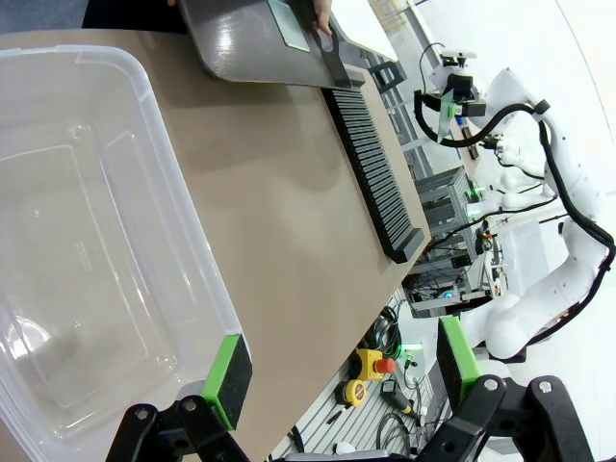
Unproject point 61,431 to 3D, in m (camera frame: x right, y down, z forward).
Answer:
(-0.220, 0.174, 0.219)

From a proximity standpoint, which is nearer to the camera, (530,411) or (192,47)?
(530,411)

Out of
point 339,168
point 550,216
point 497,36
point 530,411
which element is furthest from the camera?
point 497,36

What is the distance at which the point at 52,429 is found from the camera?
0.21 metres

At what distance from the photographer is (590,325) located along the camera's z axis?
2803 mm

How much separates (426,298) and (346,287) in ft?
8.09

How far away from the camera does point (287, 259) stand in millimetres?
530

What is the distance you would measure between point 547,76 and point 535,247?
1.92m

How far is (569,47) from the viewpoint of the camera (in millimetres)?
2406

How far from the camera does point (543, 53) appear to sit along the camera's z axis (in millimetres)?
2570

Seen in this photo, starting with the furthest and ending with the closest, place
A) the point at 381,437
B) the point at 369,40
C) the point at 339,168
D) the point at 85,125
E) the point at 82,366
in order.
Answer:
the point at 369,40 > the point at 381,437 > the point at 339,168 > the point at 85,125 > the point at 82,366

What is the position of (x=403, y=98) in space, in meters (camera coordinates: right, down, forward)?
(0.950, -1.365, 3.199)

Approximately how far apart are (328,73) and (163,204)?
0.52 metres

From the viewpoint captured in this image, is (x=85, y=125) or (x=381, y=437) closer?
(x=85, y=125)

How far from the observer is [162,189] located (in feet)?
0.94

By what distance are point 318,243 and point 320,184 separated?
0.407 feet

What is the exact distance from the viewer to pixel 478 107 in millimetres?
621

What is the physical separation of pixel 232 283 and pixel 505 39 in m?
3.65

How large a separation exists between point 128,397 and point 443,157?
3.37 m

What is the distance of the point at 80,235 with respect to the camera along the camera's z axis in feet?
0.95

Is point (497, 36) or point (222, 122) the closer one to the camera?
point (222, 122)

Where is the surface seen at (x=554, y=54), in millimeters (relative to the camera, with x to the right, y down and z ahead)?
(2467, -1817, 2515)

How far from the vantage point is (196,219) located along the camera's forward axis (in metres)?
0.28
